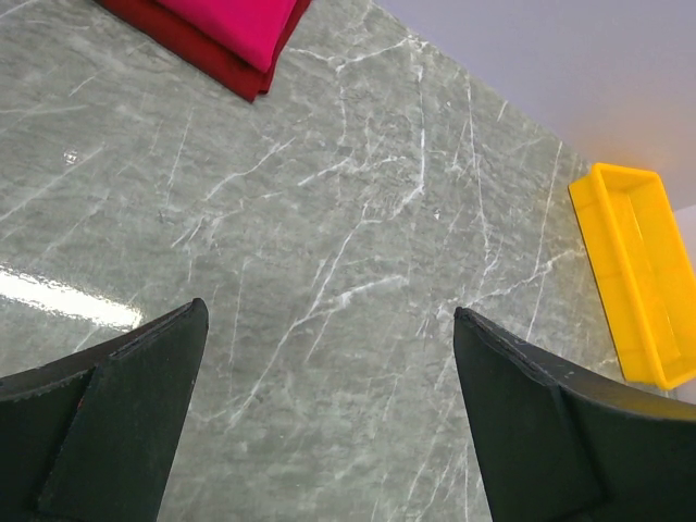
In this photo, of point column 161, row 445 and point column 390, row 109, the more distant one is point column 390, row 109.
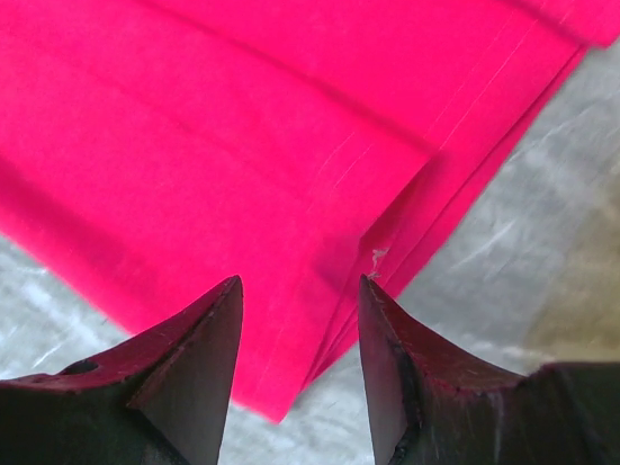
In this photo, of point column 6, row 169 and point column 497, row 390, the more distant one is point column 6, row 169.
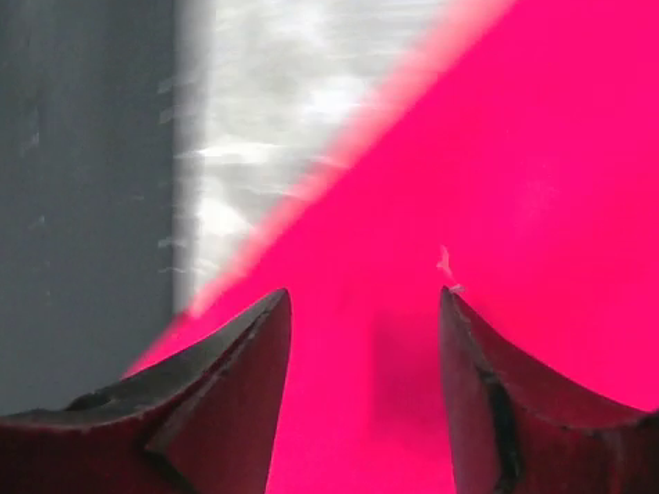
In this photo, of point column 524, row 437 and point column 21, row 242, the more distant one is point column 21, row 242.
